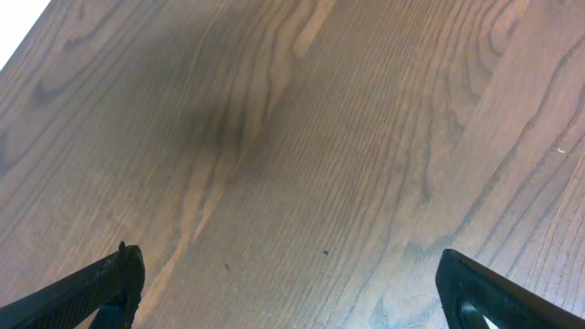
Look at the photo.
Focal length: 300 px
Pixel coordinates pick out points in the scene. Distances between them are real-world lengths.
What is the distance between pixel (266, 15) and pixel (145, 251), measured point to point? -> ~11.6 in
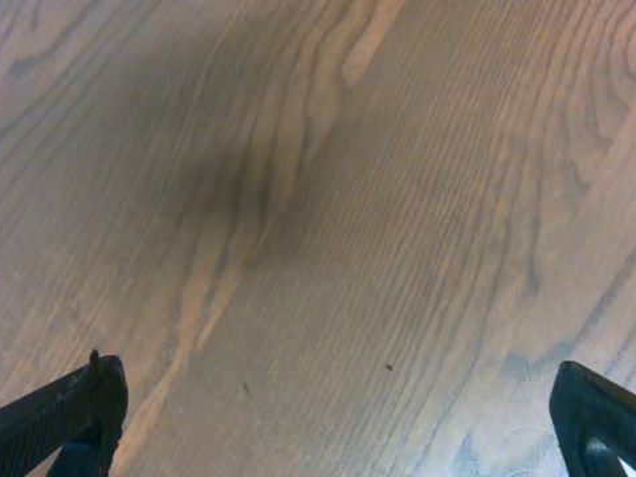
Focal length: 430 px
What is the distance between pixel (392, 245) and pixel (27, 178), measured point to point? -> ~12.0 in
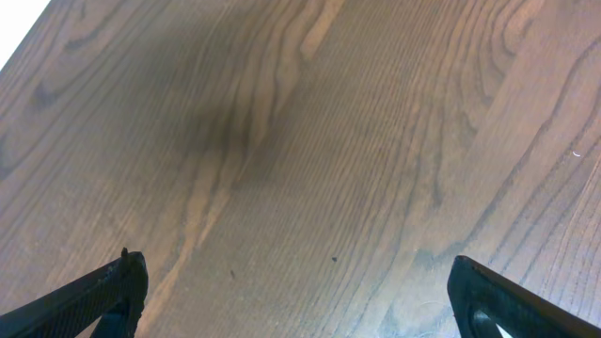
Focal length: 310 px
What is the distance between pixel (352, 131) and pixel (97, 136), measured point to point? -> ~11.3 in
